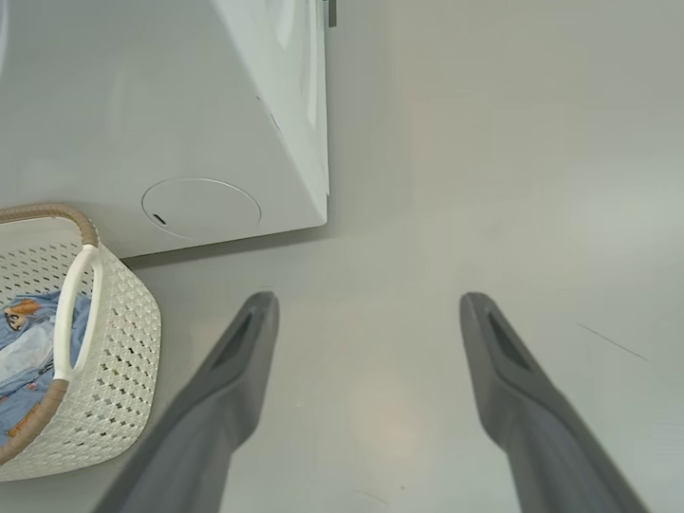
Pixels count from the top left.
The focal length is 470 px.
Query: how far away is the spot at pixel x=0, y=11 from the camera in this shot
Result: Approximately 26.4 cm.
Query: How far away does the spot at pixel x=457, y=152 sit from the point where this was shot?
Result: Approximately 53.2 cm.
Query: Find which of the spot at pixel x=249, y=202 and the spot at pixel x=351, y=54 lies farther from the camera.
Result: The spot at pixel x=351, y=54.
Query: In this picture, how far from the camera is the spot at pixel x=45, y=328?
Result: Approximately 50.7 cm.
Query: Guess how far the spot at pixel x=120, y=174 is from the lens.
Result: Approximately 39.2 cm.
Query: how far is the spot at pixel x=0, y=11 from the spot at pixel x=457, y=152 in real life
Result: Approximately 42.7 cm.
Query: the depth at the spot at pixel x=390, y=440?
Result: Approximately 39.0 cm.
